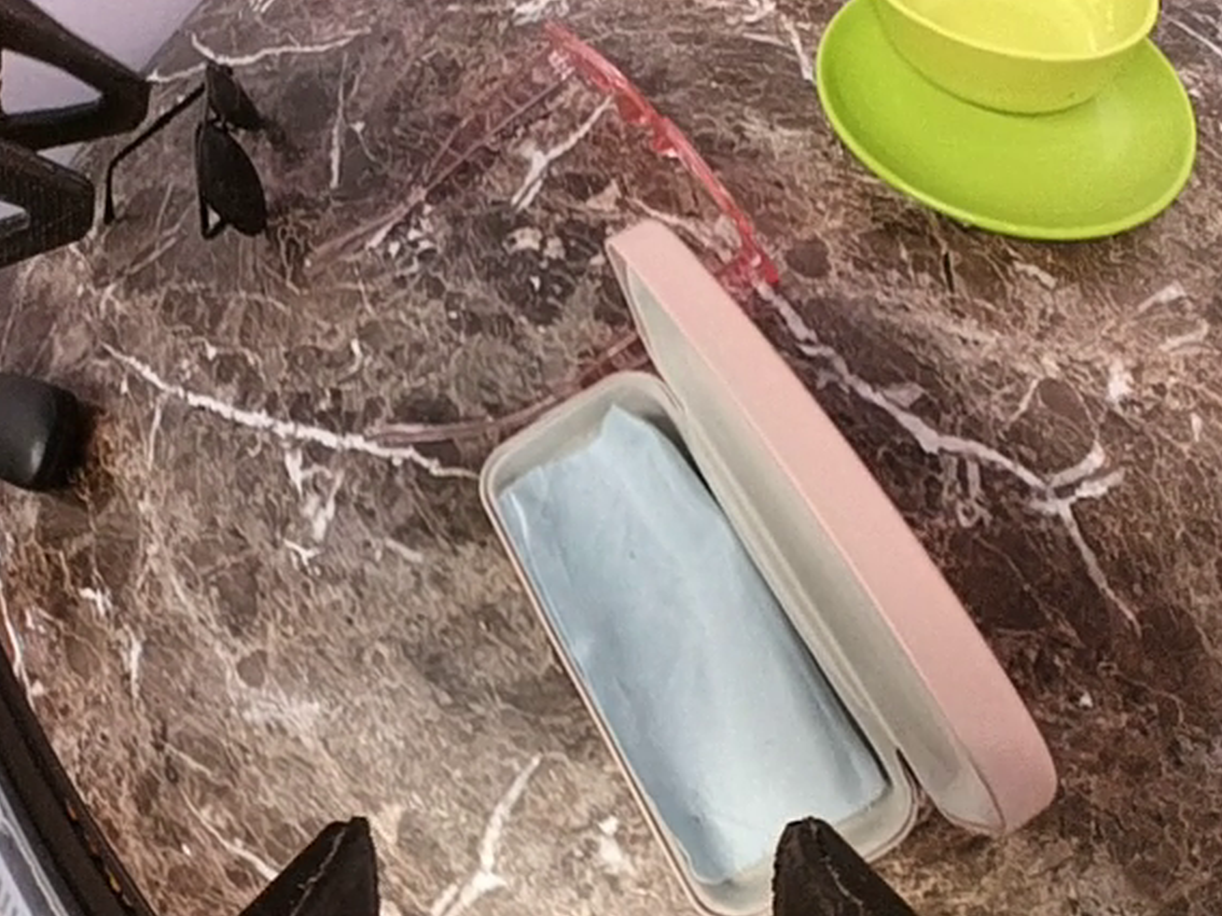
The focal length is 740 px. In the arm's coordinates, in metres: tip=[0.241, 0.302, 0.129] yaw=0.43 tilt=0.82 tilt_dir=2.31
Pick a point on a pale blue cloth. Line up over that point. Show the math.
Pale blue cloth: at (729, 723)
Going straight down, the gripper lands at: (701, 791)
Gap right in the image ≈ 0.009 m
Gap up in the image ≈ 0.020 m
Image right, in the arm's axes = (cos(yaw), sin(yaw)) = (cos(0.43), sin(0.43)) = (0.909, 0.417)
Image up, in the arm's axes = (-sin(yaw), cos(yaw)) = (-0.417, 0.909)
Move = gap right × image right + gap up × image up = 0.009 × (0.909, 0.417) + 0.020 × (-0.417, 0.909) = (0.000, 0.022) m
New position = tip + move = (0.241, 0.302) + (0.000, 0.022) = (0.241, 0.324) m
Distance to move = √(0.000² + 0.022²) = 0.022 m
Lined up before moving (within 0.02 m)? 0.022 ≥ 0.02, so no
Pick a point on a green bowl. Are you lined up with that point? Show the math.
Green bowl: at (1093, 16)
Going straight down, the gripper lands at: (701, 791)
Gap right in the image ≈ 0.184 m
Gap up in the image ≈ 0.255 m
Image right, in the arm's axes = (cos(yaw), sin(yaw)) = (cos(0.43), sin(0.43)) = (0.909, 0.417)
Image up, in the arm's axes = (-sin(yaw), cos(yaw)) = (-0.417, 0.909)
Move = gap right × image right + gap up × image up = 0.184 × (0.909, 0.417) + 0.255 × (-0.417, 0.909) = (0.061, 0.309) m
New position = tip + move = (0.241, 0.302) + (0.061, 0.309) = (0.302, 0.611) m
Distance to move = √(0.061² + 0.309²) = 0.315 m
Lined up (within 0.02 m)? 0.315 ≥ 0.02, so no
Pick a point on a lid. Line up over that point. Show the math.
Lid: at (820, 526)
Going straight down, the gripper lands at: (701, 791)
Gap right in the image ≈ 0.036 m
Gap up in the image ≈ 0.055 m
Image right, in the arm's axes = (cos(yaw), sin(yaw)) = (cos(0.43), sin(0.43)) = (0.909, 0.417)
Image up, in the arm's axes = (-sin(yaw), cos(yaw)) = (-0.417, 0.909)
Move = gap right × image right + gap up × image up = 0.036 × (0.909, 0.417) + 0.055 × (-0.417, 0.909) = (0.010, 0.065) m
New position = tip + move = (0.241, 0.302) + (0.010, 0.065) = (0.251, 0.367) m
Distance to move = √(0.010² + 0.065²) = 0.066 m
Lined up before moving (within 0.02 m)? 0.066 ≥ 0.02, so no
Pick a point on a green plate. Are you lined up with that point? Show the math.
Green plate: at (1078, 173)
Going straight down, the gripper lands at: (701, 791)
Gap right in the image ≈ 0.154 m
Gap up in the image ≈ 0.190 m
Image right, in the arm's axes = (cos(yaw), sin(yaw)) = (cos(0.43), sin(0.43)) = (0.909, 0.417)
Image up, in the arm's axes = (-sin(yaw), cos(yaw)) = (-0.417, 0.909)
Move = gap right × image right + gap up × image up = 0.154 × (0.909, 0.417) + 0.190 × (-0.417, 0.909) = (0.061, 0.237) m
New position = tip + move = (0.241, 0.302) + (0.061, 0.237) = (0.302, 0.539) m
Distance to move = √(0.061² + 0.237²) = 0.245 m
Lined up (within 0.02 m)? 0.245 ≥ 0.02, so no
